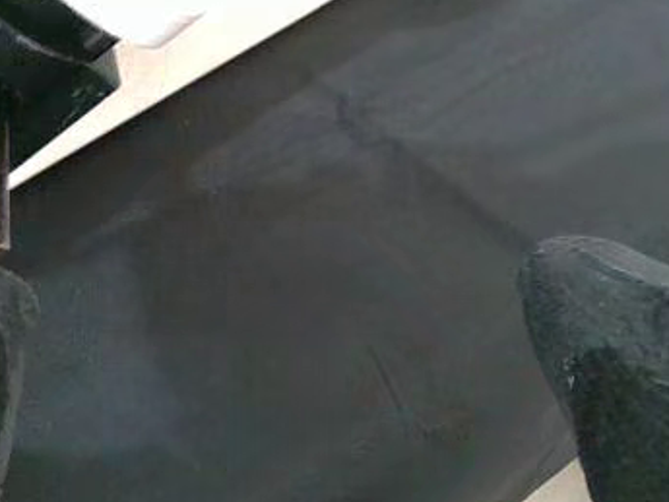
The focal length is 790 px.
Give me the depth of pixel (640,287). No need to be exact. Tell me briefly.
Close to 9 centimeters.
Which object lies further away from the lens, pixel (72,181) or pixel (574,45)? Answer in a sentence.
The more distant is pixel (574,45).
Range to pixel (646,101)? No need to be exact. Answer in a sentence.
Its depth is about 26 centimeters.
